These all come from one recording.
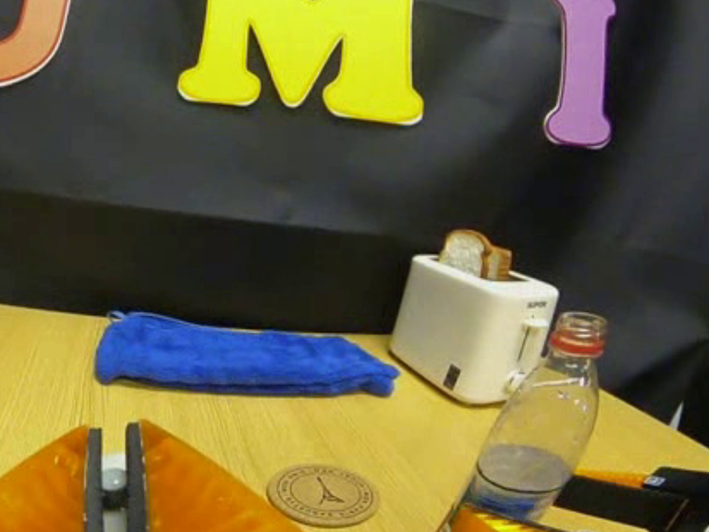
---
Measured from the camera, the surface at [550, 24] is 777 mm away.
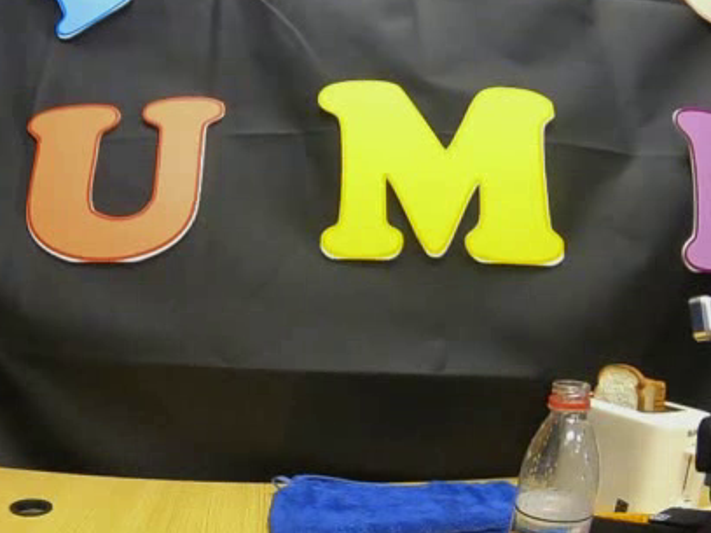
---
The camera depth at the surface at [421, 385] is 719 mm.
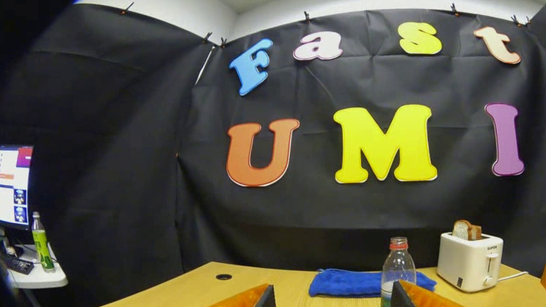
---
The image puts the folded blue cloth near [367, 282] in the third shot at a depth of 469 mm.
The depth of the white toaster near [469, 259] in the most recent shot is 328 mm.
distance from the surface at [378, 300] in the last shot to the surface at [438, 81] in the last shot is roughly 872 mm
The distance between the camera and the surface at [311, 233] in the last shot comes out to 705 mm.
